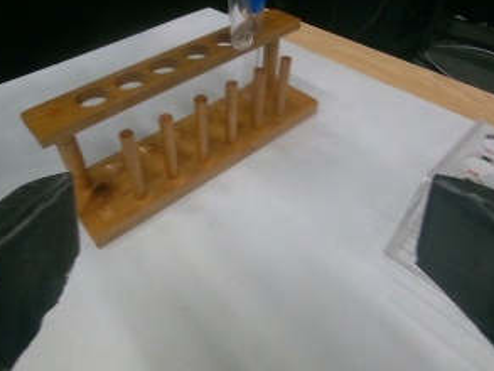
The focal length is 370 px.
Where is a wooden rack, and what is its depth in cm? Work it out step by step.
Position in the image: (230, 139)
Edges: (154, 58), (219, 171)
Size in the image = √((219 - 154)² + (171 - 58)²) = 130 px
Real size ≈ 10.1 cm
Depth = focal length × real size / size in the image = 370 × 10.1 / 130 = 28.7 cm
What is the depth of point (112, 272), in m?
0.248
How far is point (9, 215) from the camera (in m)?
0.068
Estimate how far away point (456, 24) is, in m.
1.852
